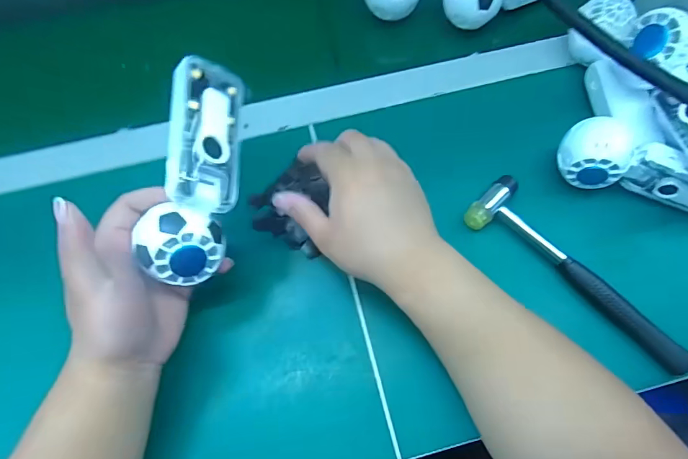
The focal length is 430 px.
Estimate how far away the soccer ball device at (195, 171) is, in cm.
33.1
